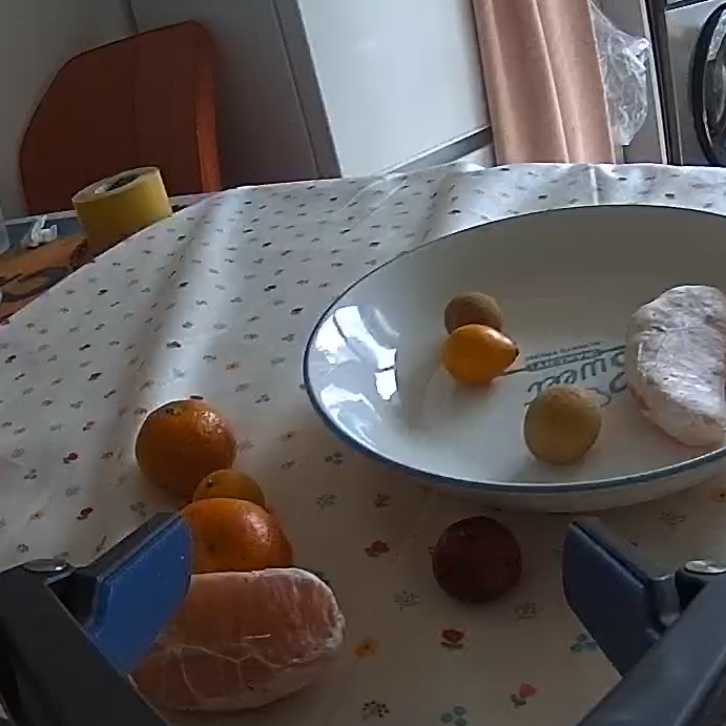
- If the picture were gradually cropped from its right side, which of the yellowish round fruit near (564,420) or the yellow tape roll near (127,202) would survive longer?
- the yellow tape roll
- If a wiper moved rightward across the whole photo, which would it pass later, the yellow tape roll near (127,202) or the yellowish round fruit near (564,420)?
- the yellowish round fruit
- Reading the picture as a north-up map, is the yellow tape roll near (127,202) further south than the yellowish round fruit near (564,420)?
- no
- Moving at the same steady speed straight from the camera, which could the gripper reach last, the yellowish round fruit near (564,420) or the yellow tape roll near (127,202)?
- the yellow tape roll
